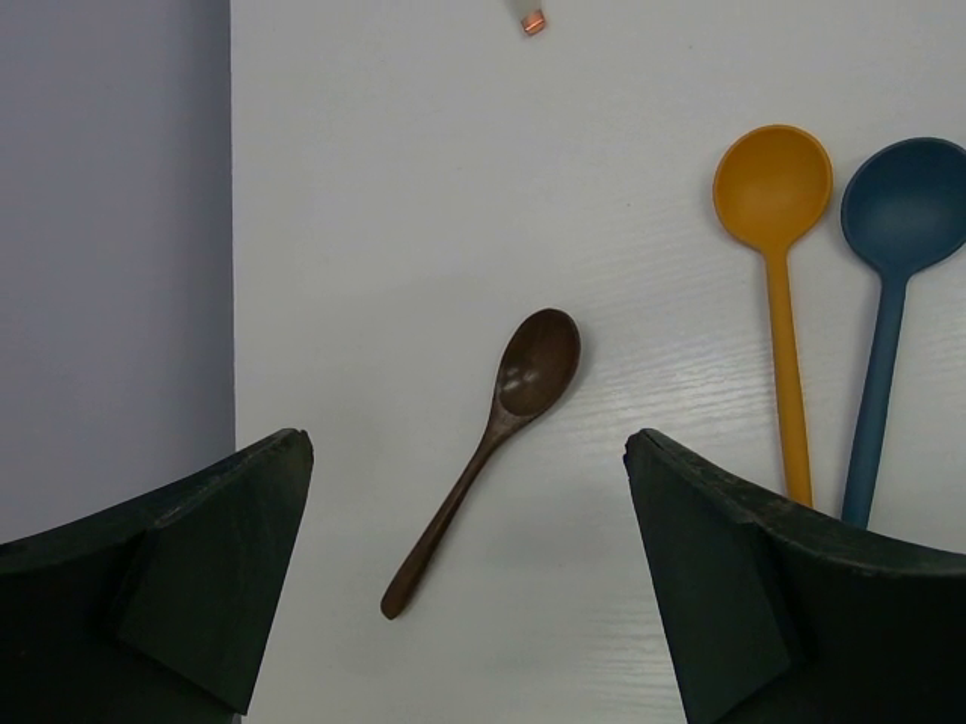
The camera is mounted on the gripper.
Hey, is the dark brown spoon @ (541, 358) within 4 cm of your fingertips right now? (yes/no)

no

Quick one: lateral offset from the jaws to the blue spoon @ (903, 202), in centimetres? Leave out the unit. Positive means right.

+15.2

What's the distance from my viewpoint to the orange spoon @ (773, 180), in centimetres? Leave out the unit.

22.4

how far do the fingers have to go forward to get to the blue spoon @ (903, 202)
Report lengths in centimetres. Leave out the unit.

9.3

